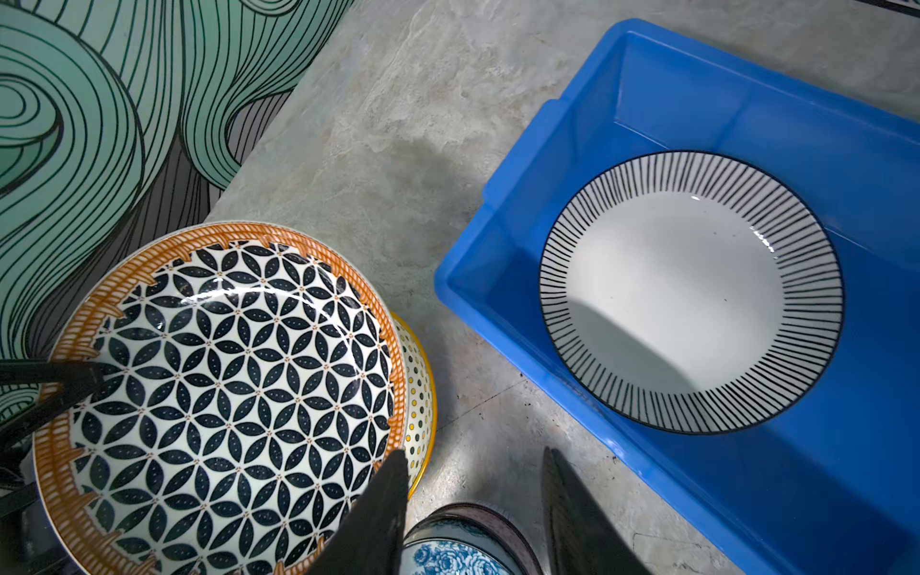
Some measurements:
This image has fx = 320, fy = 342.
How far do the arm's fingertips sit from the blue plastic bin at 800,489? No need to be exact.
29 cm

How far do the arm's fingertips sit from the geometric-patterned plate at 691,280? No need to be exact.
25 cm

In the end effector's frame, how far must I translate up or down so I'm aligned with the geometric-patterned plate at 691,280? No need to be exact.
down by 3 cm

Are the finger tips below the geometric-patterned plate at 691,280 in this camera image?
yes

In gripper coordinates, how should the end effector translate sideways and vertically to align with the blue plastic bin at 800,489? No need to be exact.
right by 24 cm, down by 14 cm

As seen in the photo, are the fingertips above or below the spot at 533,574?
above

